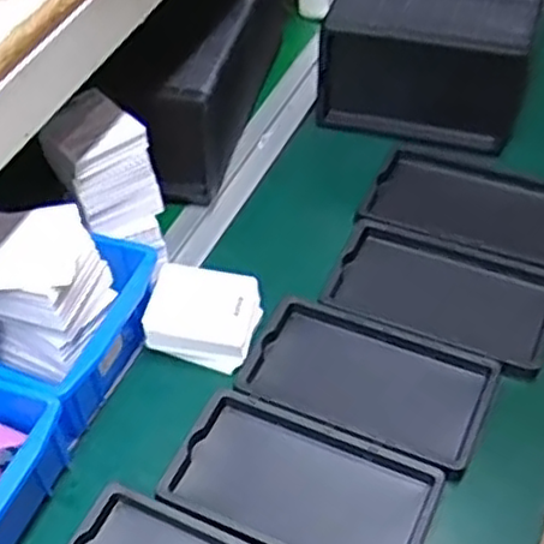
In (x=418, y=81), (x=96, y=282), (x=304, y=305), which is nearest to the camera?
(x=96, y=282)

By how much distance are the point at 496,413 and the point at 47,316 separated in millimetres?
310

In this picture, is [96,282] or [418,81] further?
[418,81]

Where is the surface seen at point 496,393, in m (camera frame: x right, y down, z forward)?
(0.155, 0.086, 0.549)

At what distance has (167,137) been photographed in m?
0.633

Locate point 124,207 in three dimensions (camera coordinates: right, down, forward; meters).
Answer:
(-0.107, -0.044, 0.576)

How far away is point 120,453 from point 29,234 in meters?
0.153

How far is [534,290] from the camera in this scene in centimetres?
59.6

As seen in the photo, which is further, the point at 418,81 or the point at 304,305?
the point at 418,81

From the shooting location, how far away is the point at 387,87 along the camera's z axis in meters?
0.691

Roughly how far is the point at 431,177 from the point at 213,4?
9.88 inches

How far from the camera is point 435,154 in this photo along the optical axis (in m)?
0.697

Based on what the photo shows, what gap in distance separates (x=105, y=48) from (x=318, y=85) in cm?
25.5

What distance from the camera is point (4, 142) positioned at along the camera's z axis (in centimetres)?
43.4

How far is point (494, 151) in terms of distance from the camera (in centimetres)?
68.5

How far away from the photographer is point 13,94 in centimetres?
43.1

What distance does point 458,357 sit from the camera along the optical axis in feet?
1.805

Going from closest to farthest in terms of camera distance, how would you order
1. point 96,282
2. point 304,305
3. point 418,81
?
point 96,282, point 304,305, point 418,81

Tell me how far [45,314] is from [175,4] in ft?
1.196

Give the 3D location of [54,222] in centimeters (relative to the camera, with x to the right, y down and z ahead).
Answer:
(-13.4, -2.9, 48.6)

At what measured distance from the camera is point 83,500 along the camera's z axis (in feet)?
1.586

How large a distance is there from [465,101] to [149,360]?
340 millimetres
